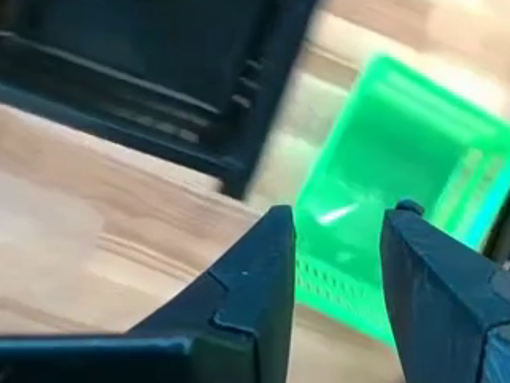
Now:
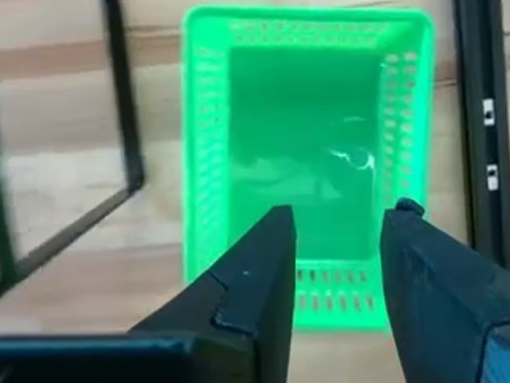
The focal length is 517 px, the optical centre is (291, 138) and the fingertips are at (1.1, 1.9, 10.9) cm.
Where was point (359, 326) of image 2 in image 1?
[380, 334]
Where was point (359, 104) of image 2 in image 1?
[436, 175]
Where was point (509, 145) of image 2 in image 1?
out of view
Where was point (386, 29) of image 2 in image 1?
[491, 131]
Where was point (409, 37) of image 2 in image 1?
[504, 146]
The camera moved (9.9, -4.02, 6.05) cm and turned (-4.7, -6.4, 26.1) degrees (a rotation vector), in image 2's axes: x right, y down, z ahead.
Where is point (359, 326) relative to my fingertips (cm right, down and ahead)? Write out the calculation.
In image 1: (380, 334)
Lens distortion: small
Corrected for the turn = (380, 334) rotated by (4.7, 6.4, -26.1) degrees = (506, 222)
Shift in x = 506 - 359 = 147 px
Pixels from centre = 506 - 291 = 215 px
Depth = (focal length × move right - pixels from centre × move ahead) / shift = (517 × 9.9 - 215 × 6.05) / 147 = (5118.3 - 1300.75) / 147 = 3817.55 / 147 = 26.0 cm
Right of the camera = (x - centre x) × depth / focal length = (359 - 291) × 26.0 / 517 = 3.4 cm
Down from the camera = (y - centre y) × depth / focal length = (326 - 138) × 26.0 / 517 = 9.5 cm
Offset = (right, down, depth) - fingertips = (3.4, 9.5, 26.0) - (1.1, 1.9, 10.9) = (2.3, 7.6, 15.1) cm
Is that point where the fingertips would close? no
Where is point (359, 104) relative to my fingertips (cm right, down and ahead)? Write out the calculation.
In image 1: (436, 175)
Lens distortion: small
Corrected for the turn = (436, 175) rotated by (4.7, 6.4, -26.1) degrees = (491, 51)
Shift in x = 491 - 359 = 132 px
Pixels from centre = 491 - 291 = 200 px
Depth = (focal length × move right - pixels from centre × move ahead) / shift = (517 × 9.9 - 200 × 6.05) / 132 = (5118.3 - 1210) / 132 = 3908.3 / 132 = 29.6 cm
Right of the camera = (x - centre x) × depth / focal length = (359 - 291) × 29.6 / 517 = 3.9 cm
Down from the camera = (y - centre y) × depth / focal length = (104 - 138) × 29.6 / 517 = -1.9 cm
Offset = (right, down, depth) - fingertips = (3.9, -1.9, 29.6) - (1.1, 1.9, 10.9) = (2.8, -3.8, 18.7) cm
Is that point where the fingertips would close? no
